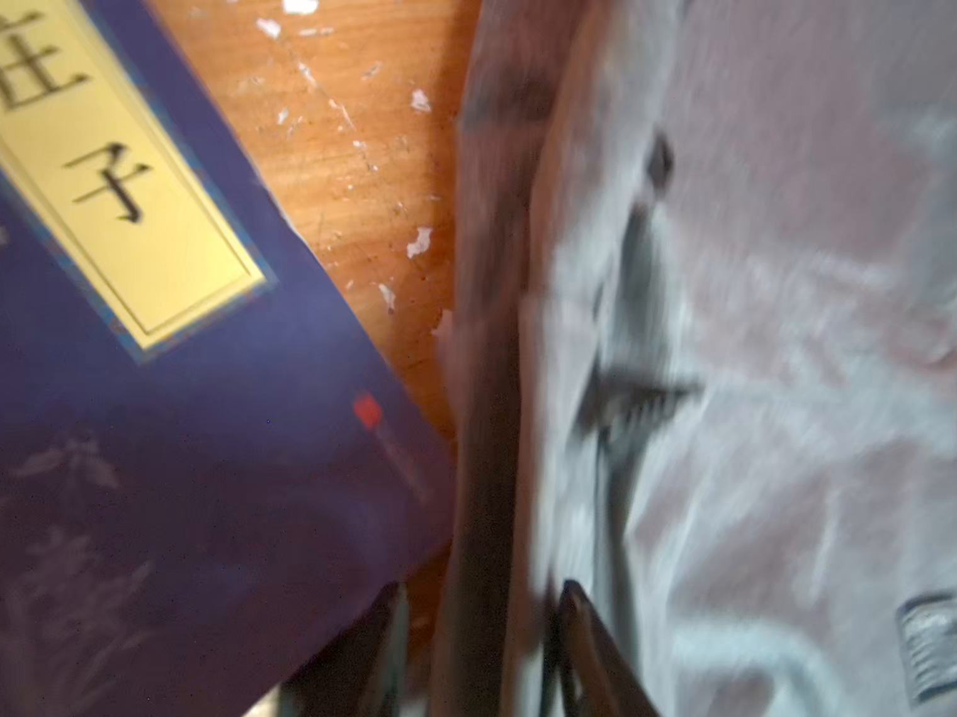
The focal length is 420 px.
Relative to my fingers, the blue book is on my left.
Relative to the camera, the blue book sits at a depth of 0.10 m.
